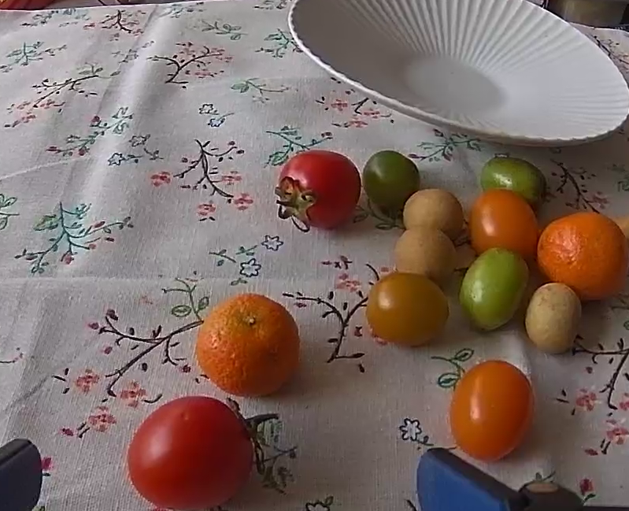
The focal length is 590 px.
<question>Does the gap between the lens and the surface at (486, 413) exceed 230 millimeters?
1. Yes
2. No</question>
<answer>2.</answer>
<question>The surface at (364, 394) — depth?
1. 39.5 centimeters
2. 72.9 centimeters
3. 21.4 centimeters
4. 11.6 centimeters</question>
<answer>3.</answer>
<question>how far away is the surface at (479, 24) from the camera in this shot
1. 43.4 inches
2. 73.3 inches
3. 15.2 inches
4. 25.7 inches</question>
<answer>3.</answer>
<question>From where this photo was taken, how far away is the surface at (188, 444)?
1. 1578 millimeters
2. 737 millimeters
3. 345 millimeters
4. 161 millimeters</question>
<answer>4.</answer>
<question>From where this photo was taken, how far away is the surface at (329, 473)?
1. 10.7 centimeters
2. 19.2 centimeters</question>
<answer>2.</answer>
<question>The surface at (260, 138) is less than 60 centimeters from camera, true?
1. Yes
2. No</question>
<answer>1.</answer>
